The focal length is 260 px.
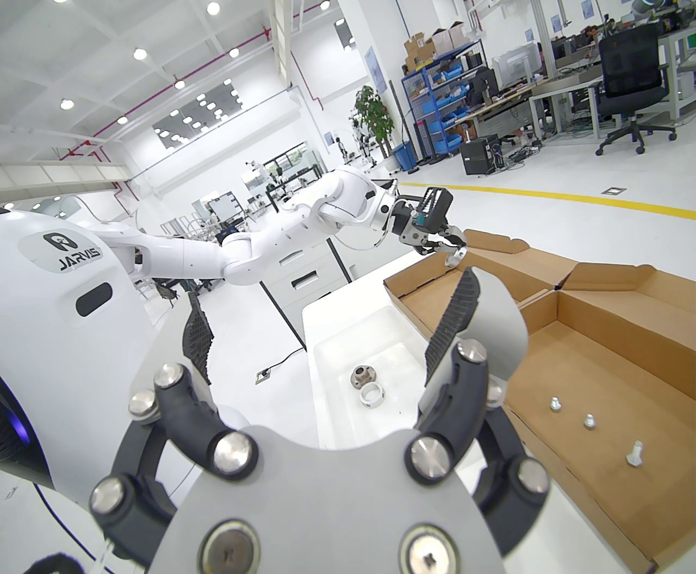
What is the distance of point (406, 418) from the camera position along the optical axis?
17.19 inches

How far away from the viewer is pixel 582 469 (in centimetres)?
27.6

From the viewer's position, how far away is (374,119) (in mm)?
4838

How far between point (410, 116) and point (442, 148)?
842 mm

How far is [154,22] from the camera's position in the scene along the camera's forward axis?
389.3 cm

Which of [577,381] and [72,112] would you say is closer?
[577,381]

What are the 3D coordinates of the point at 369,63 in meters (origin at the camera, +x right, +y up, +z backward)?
(0.636, 4.028, -4.752)

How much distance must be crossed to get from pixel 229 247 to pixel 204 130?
23.250 feet

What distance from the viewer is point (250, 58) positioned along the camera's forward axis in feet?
18.796

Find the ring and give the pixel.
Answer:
[457, 257]

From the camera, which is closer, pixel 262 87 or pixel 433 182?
pixel 433 182

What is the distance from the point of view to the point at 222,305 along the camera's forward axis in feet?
13.421

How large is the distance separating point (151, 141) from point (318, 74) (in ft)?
13.809

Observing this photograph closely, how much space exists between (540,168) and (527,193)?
64.3 centimetres

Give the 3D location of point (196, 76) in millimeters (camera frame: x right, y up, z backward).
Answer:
(-3145, 4559, -5702)

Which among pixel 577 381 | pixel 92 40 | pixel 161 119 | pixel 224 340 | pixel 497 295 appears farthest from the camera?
pixel 161 119

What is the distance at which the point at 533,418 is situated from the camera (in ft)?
1.142

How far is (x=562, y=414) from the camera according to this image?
0.334 metres
